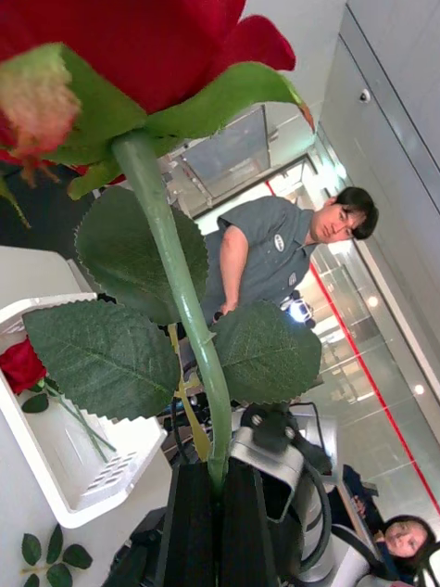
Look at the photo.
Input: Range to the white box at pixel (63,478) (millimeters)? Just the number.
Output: 633
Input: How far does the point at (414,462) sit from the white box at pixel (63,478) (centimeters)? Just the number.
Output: 526.8
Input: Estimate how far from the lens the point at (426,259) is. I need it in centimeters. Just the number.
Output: 374.8
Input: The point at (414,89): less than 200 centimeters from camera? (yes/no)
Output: no
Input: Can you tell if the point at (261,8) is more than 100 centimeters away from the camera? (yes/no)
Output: yes
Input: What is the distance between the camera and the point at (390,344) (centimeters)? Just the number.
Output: 491.7
